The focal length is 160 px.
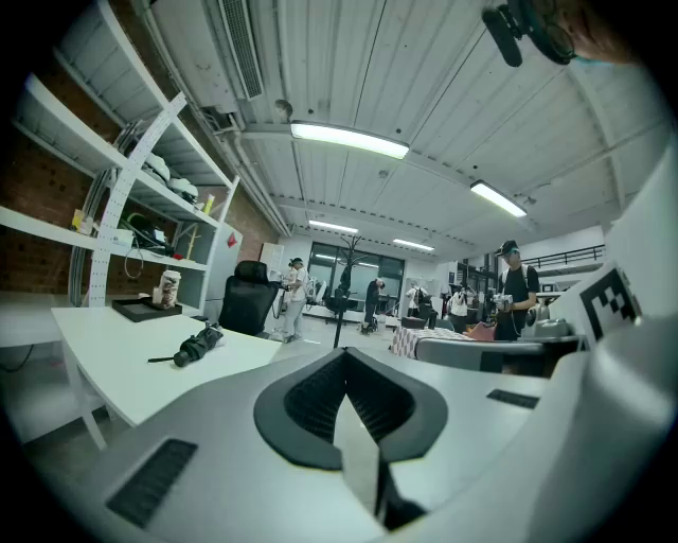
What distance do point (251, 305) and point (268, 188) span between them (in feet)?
9.20

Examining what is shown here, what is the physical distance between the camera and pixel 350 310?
498.3cm

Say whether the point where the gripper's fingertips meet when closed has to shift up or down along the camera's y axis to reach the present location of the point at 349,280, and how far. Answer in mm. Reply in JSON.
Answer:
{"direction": "down", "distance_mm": 84}

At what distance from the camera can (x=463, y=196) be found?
219.1 cm

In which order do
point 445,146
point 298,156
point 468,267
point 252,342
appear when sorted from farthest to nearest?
point 468,267 > point 298,156 > point 445,146 > point 252,342

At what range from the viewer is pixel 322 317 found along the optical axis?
489.7 cm

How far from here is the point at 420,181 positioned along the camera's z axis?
218.4 cm

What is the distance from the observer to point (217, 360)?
0.39 meters

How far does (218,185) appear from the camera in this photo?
4.273 feet

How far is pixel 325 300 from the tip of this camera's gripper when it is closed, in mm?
4860

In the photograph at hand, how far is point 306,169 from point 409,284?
4.50 meters

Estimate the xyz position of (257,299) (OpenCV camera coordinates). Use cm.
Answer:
(-72.0, 26.6, 127.4)

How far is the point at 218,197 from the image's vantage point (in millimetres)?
1898

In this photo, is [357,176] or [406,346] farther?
[357,176]

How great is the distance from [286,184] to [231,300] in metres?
2.54

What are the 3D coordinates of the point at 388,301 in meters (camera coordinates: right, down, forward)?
(1.550, 1.089, 5.108)

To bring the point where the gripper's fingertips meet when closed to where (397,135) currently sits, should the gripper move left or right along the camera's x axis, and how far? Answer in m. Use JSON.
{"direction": "right", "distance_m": 0.647}

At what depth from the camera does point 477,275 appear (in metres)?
4.73

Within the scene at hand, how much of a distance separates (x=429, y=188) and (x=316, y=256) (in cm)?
369.6

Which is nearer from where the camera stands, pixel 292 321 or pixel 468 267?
pixel 292 321

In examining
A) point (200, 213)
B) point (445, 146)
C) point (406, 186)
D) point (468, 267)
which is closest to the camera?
point (200, 213)

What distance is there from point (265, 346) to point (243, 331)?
30.82 inches

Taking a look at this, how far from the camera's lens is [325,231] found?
5.00 meters

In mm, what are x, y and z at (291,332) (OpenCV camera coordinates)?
(-883, 1136, 2666)

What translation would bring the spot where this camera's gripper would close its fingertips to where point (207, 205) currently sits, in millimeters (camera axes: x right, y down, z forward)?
(-1246, -641, 1049)

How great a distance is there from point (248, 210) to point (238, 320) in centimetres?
246.4

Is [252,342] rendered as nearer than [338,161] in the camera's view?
Yes
